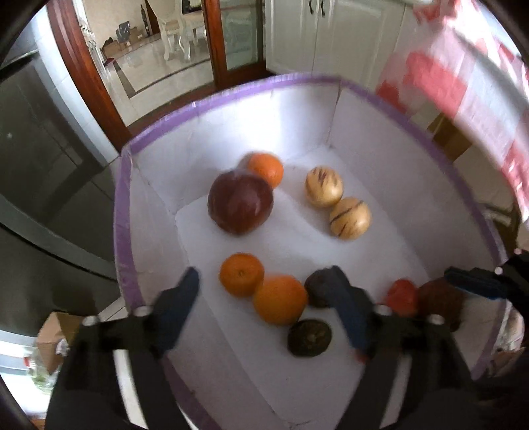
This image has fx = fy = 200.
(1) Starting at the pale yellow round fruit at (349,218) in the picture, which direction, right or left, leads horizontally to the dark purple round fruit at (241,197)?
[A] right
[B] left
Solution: B
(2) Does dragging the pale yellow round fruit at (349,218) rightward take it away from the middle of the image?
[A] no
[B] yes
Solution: B
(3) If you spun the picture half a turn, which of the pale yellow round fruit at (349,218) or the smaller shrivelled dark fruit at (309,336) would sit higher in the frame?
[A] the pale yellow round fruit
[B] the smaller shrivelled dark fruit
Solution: B
